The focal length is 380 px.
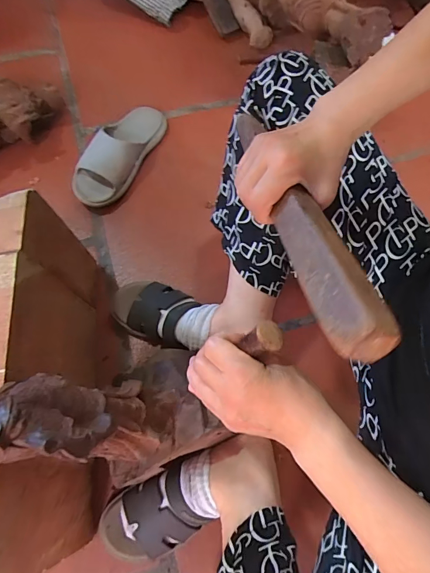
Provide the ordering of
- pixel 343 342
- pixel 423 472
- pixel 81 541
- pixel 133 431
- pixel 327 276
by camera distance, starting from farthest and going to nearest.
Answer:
pixel 81 541 → pixel 133 431 → pixel 423 472 → pixel 327 276 → pixel 343 342

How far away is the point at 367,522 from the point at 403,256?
26.7 cm

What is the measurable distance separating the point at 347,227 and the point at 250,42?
0.66m

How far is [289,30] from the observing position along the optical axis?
0.84 meters

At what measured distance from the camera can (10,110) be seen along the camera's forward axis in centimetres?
67.9

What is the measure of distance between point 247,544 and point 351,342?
0.28m

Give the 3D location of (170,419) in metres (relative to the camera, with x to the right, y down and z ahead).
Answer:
(-0.050, 0.151, 0.436)

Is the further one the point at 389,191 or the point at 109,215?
the point at 109,215

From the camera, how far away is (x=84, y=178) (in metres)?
0.71

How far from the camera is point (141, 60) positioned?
33.15 inches

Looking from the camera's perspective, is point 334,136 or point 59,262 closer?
point 334,136

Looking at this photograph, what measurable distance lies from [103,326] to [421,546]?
19.82 inches

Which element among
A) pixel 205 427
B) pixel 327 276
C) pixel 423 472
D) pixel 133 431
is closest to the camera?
pixel 327 276

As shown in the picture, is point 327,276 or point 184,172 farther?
point 184,172

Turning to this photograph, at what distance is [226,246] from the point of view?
533 mm

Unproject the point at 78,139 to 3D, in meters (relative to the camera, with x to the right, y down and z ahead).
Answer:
(-0.278, -0.301, 0.771)

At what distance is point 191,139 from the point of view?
2.507ft

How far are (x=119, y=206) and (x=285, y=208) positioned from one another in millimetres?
476

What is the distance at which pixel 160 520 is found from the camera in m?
0.47

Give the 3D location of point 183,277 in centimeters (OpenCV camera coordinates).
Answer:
(-5.4, -1.7, 65.4)

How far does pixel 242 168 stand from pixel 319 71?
8.72 inches

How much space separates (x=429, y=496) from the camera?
302 mm

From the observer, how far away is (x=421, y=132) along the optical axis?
75.2 centimetres
